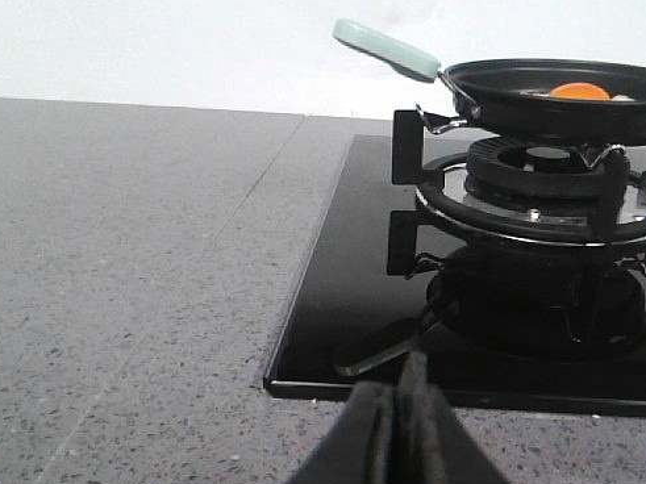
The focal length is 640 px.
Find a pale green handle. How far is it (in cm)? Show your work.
Pixel: (412, 62)
Endpoints: (336, 24), (437, 74)
Span in the image = √((437 − 336)² + (74 − 24)²) = 113 px
Actual span ≈ 6.2 cm
Distance = focal length × actual span / span in the image = 640 × 6.2 / 113 = 35.1 cm
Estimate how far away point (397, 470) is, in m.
0.106
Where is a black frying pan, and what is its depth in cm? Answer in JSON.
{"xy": [541, 117], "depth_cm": 35.7}
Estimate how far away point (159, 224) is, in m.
0.401
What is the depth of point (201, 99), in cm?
70.0
